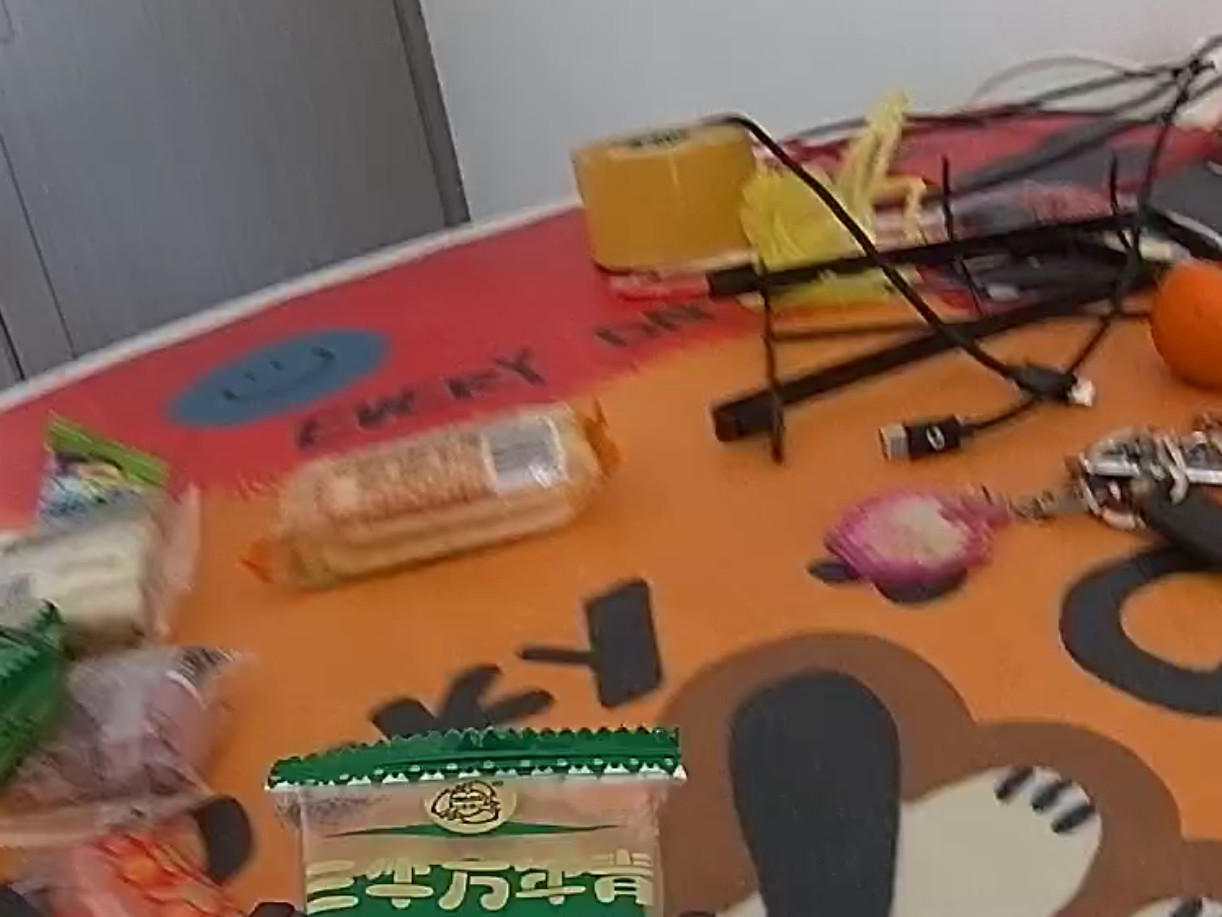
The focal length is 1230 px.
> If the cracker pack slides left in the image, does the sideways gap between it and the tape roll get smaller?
no
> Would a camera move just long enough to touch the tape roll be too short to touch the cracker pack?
no
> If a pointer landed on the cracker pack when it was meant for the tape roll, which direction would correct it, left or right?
right
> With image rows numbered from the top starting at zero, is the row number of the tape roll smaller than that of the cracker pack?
yes
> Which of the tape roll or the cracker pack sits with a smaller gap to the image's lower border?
the cracker pack
